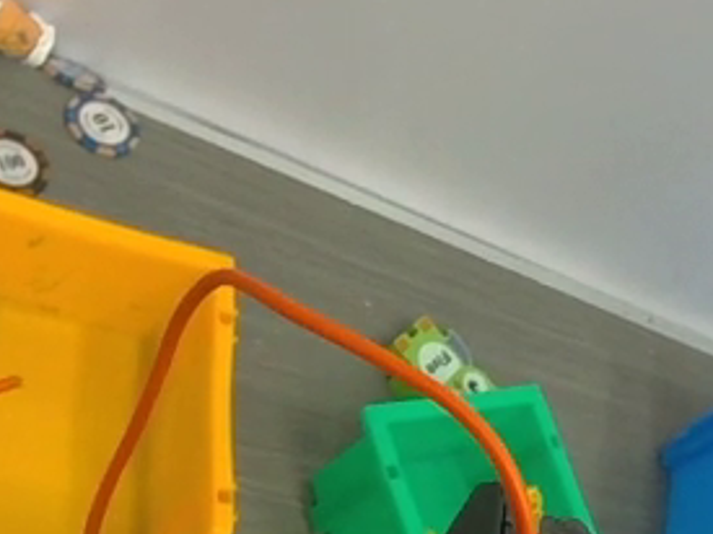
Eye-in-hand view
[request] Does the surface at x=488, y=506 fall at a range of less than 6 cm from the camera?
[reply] no
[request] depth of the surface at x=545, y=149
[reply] 71.7 cm
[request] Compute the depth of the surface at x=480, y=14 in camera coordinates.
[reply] 63.6 cm
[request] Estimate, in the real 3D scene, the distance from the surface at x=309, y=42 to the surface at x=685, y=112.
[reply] 23.0 cm
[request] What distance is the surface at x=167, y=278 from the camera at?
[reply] 55.2 cm
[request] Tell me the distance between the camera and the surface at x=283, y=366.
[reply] 63.7 cm
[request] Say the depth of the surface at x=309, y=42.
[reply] 66.2 cm
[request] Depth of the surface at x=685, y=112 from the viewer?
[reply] 68.4 cm
